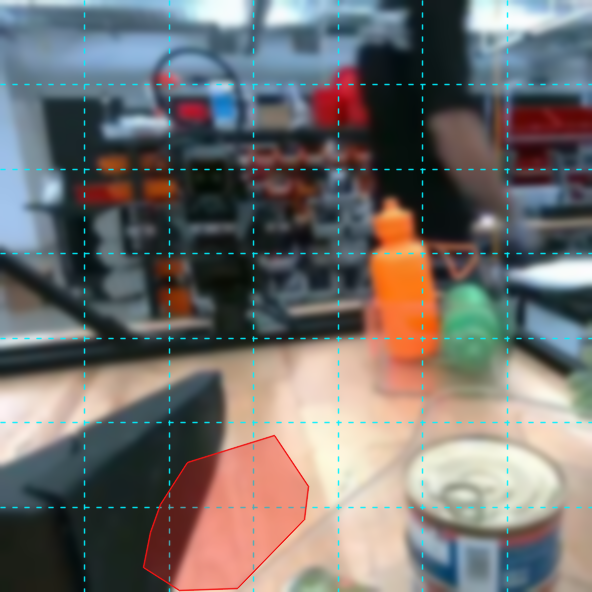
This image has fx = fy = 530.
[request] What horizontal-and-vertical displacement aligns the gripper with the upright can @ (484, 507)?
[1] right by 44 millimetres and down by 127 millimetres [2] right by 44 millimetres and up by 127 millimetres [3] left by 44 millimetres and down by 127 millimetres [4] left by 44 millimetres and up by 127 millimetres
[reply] [1]
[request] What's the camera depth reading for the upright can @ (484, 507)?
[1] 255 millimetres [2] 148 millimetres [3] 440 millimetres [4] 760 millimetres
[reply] [1]
